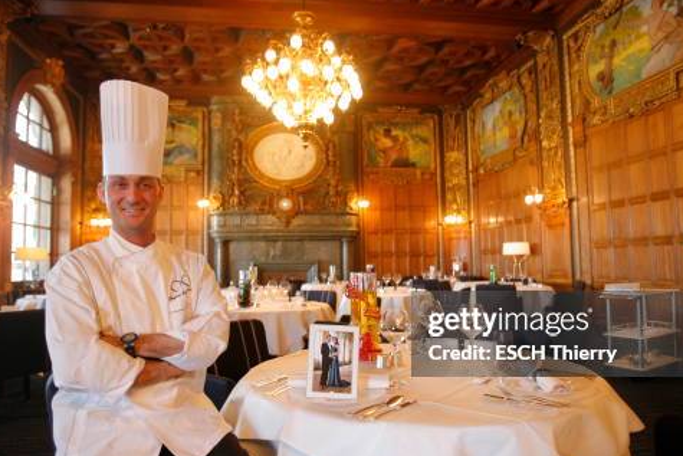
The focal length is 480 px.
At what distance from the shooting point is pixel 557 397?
1515 mm

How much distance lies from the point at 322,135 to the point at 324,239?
273 centimetres

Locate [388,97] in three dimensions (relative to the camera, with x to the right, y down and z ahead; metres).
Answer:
(1.27, -3.50, 12.95)

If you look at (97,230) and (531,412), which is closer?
(531,412)

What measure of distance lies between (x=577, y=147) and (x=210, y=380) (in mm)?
8083

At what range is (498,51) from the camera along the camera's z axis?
34.2 feet

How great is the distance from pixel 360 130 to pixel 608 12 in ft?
21.5

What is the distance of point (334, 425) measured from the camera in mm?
1402

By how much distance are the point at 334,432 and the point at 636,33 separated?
789cm

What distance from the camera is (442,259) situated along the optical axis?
1315cm

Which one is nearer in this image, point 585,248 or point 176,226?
point 585,248

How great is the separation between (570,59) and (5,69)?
9665 millimetres

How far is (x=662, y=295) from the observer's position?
21.5 feet

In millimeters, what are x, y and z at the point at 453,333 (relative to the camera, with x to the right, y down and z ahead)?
(574, 539, 2460)

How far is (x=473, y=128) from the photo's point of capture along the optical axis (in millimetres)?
12506

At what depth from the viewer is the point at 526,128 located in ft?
32.8

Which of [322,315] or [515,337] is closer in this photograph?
[515,337]

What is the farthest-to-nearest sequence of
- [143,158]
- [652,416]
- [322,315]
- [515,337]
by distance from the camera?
[322,315] → [652,416] → [515,337] → [143,158]

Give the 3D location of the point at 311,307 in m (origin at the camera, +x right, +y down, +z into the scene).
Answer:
(-0.32, 0.84, 5.05)

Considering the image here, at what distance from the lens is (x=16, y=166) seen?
29.4 ft

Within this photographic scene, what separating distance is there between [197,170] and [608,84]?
9366 mm

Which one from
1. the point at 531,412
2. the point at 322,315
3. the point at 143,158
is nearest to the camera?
the point at 531,412

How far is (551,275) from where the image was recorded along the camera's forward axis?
9.15m
